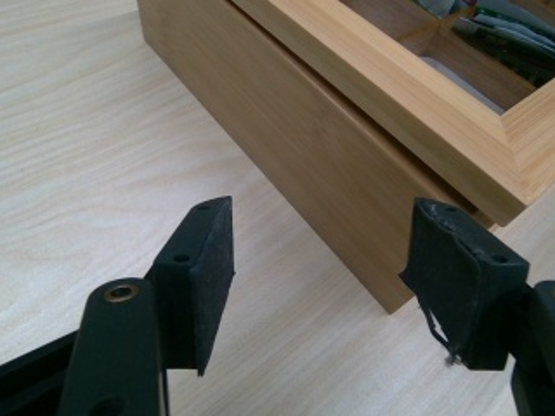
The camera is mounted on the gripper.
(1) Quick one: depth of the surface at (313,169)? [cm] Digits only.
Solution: 16.2
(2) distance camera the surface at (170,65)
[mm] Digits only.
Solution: 235
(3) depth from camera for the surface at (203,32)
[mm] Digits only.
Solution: 181
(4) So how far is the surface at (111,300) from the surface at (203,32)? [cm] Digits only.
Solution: 15.2
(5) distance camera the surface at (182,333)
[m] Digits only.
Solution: 0.075
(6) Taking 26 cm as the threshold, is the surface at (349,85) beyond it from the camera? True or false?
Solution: False.
